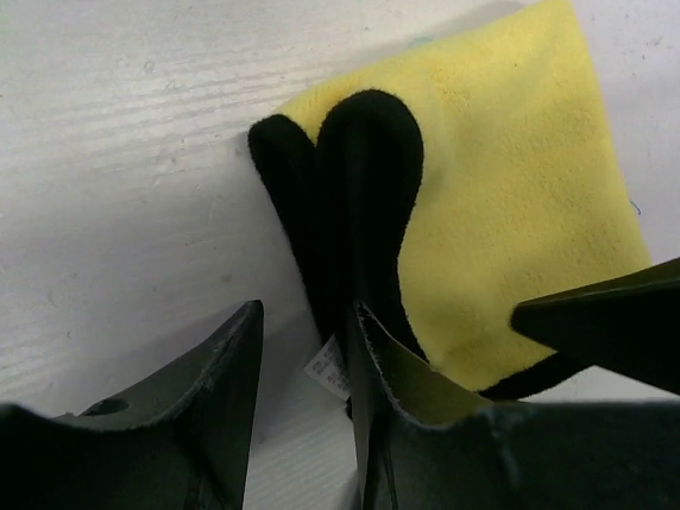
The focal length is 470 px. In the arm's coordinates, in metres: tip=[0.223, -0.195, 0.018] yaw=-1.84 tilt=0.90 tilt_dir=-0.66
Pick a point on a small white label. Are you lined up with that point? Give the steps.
Small white label: pixel (325, 369)
Going straight down, the gripper lands at: (292, 301)
Error right in the picture ≈ 0.013 m
Error up in the picture ≈ -0.025 m
Picture right, in the arm's axes = (cos(yaw), sin(yaw)) = (cos(-1.84), sin(-1.84)) = (-0.266, -0.964)
Picture up, in the arm's axes = (-sin(yaw), cos(yaw)) = (0.964, -0.266)
Move = error right × picture right + error up × picture up = 0.013 × (-0.266, -0.964) + (-0.025) × (0.964, -0.266) = (-0.028, -0.006) m
New position = tip + move = (0.223, -0.195) + (-0.028, -0.006) = (0.195, -0.201) m
Length of the move = √((-0.028)² + (-0.006)²) = 0.029 m
Lined up (within 0.02 m)? 0.029 ≥ 0.02, so no
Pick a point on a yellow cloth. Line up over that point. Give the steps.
Yellow cloth: pixel (522, 215)
Going straight down, the gripper lands at: (292, 301)
Error right in the picture ≈ 0.089 m
Error up in the picture ≈ 0.030 m
Picture right, in the arm's axes = (cos(yaw), sin(yaw)) = (cos(-1.84), sin(-1.84)) = (-0.266, -0.964)
Picture up, in the arm's axes = (-sin(yaw), cos(yaw)) = (0.964, -0.266)
Move = error right × picture right + error up × picture up = 0.089 × (-0.266, -0.964) + 0.030 × (0.964, -0.266) = (0.005, -0.094) m
New position = tip + move = (0.223, -0.195) + (0.005, -0.094) = (0.228, -0.289) m
Length of the move = √(0.005² + (-0.094)²) = 0.094 m
Lined up before the move (within 0.02 m)? 0.094 ≥ 0.02, so no
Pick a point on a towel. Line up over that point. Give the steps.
Towel: pixel (444, 182)
Going straight down, the gripper lands at: (292, 301)
Error right in the picture ≈ 0.051 m
Error up in the picture ≈ 0.041 m
Picture right, in the arm's axes = (cos(yaw), sin(yaw)) = (cos(-1.84), sin(-1.84)) = (-0.266, -0.964)
Picture up, in the arm's axes = (-sin(yaw), cos(yaw)) = (0.964, -0.266)
Move = error right × picture right + error up × picture up = 0.051 × (-0.266, -0.964) + 0.041 × (0.964, -0.266) = (0.026, -0.060) m
New position = tip + move = (0.223, -0.195) + (0.026, -0.060) = (0.249, -0.255) m
Length of the move = √(0.026² + (-0.060)²) = 0.065 m
Lined up before the move (within 0.02 m)? 0.065 ≥ 0.02, so no
